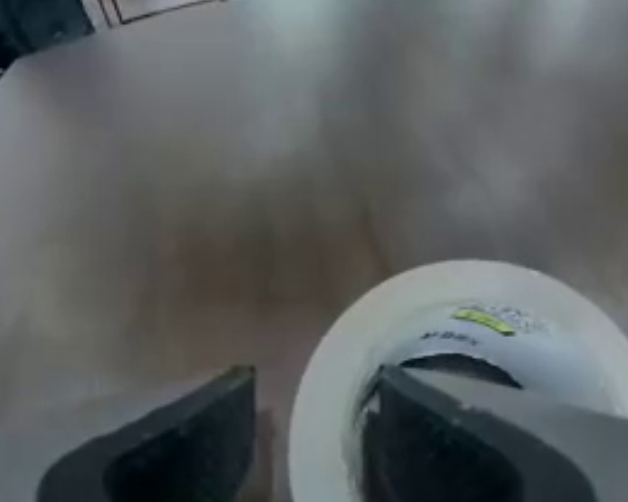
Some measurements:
brown table pixel - (x=266, y=135)
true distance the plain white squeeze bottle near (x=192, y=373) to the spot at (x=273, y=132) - No plain white squeeze bottle in this image.
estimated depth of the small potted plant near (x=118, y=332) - Not visible.
distance between the spot at (x=79, y=237) and the spot at (x=247, y=342) - 0.130 m.
